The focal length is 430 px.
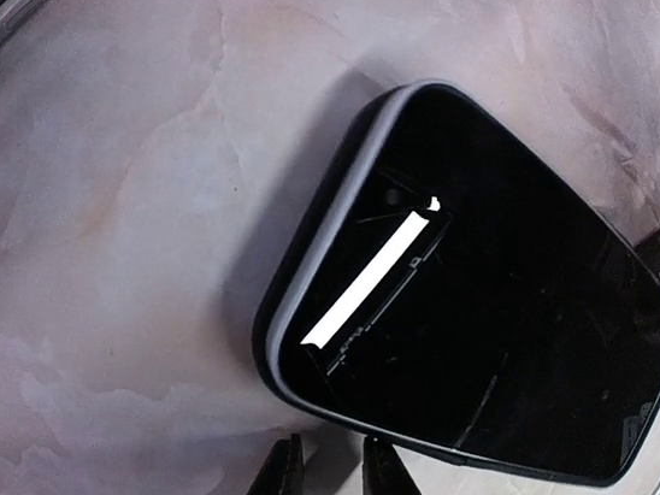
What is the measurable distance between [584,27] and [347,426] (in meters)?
0.147

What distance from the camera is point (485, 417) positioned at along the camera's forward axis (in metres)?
0.104

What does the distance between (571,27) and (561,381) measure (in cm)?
11.5

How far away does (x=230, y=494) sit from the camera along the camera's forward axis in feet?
0.304

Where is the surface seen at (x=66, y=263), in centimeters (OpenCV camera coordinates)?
(-5.8, 0.3, 8.1)

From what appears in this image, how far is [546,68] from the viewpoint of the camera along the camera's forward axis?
0.362 ft

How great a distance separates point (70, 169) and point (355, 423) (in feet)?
0.284

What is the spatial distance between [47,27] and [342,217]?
85 millimetres

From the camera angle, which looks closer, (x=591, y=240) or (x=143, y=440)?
(x=143, y=440)

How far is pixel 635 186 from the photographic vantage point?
123mm

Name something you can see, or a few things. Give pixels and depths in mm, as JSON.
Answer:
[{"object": "phone", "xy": [506, 317], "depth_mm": 103}]

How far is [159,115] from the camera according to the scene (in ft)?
0.278

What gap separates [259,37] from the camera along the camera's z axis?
89 mm

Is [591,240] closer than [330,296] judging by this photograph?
No

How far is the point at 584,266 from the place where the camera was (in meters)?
0.110

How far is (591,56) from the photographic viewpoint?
0.381ft

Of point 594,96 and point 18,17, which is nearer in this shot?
point 18,17

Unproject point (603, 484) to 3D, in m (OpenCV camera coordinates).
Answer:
(0.104, 0.090, 0.121)
